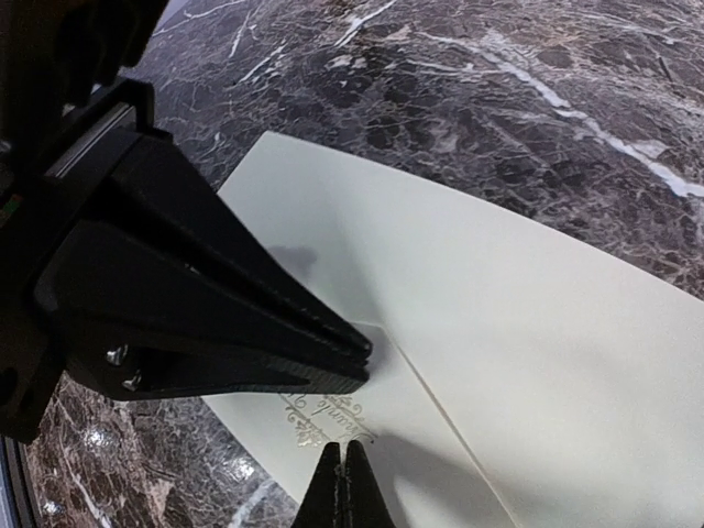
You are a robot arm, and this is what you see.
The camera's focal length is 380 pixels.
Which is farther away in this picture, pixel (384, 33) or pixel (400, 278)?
Pixel (384, 33)
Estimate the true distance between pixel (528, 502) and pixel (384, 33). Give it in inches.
Roughly 8.5 inches
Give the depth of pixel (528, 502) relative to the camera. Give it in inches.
Roughly 2.9 inches
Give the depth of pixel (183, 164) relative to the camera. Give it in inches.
Roughly 3.2 inches
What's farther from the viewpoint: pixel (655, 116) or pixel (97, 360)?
Pixel (655, 116)
